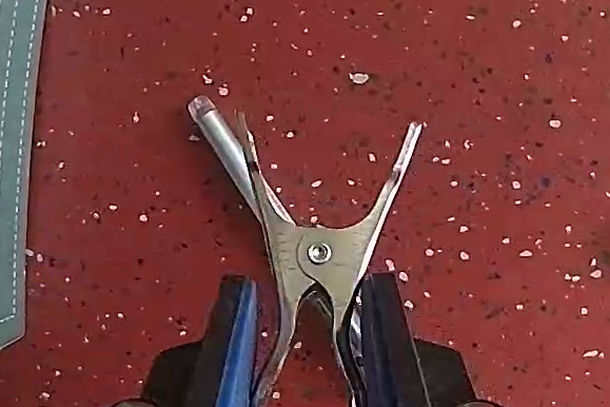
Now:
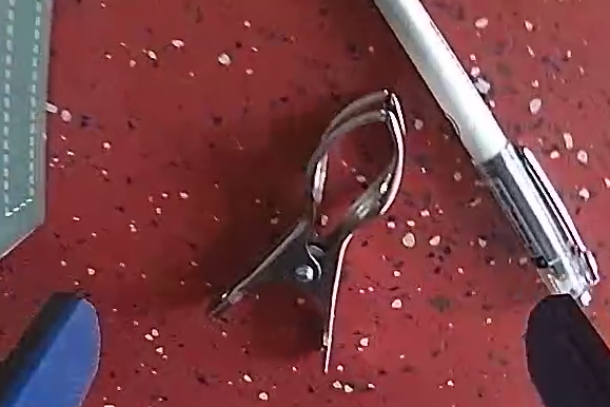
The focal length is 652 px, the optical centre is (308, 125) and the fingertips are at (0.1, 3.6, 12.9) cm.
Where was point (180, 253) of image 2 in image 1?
[120, 358]
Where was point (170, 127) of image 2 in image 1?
[109, 265]
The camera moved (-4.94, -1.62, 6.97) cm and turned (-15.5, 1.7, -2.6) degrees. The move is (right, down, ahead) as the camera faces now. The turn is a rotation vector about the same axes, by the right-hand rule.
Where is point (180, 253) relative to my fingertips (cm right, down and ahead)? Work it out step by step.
Same point in image 1: (120, 358)
Lens distortion: too large to triangulate
Estimated depth ≈ 19.4 cm
Right of the camera = (x - centre x) × depth / focal length = (180 - 308) × 19.4 / 652 = -3.8 cm
Down from the camera = (y - centre y) × depth / focal length = (253 - 125) × 19.4 / 652 = 3.8 cm
From the fingertips = (right, down, depth) - fingertips = (-3.8, 3.8, 19.4) - (0.1, 3.6, 12.9) = (-3.9, 0.2, 6.5) cm
Would closing now pinch that exact spot? no
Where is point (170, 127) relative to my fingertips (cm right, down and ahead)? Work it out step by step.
Same point in image 1: (109, 265)
Lens distortion: too large to triangulate
Estimated depth ≈ 18.5 cm
Right of the camera = (x - centre x) × depth / focal length = (170 - 308) × 18.5 / 652 = -3.9 cm
Down from the camera = (y - centre y) × depth / focal length = (127 - 125) × 18.5 / 652 = 0.1 cm
From the fingertips = (right, down, depth) - fingertips = (-3.9, 0.1, 18.5) - (0.1, 3.6, 12.9) = (-4.0, -3.5, 5.6) cm
Would closing now pinch that exact spot? no
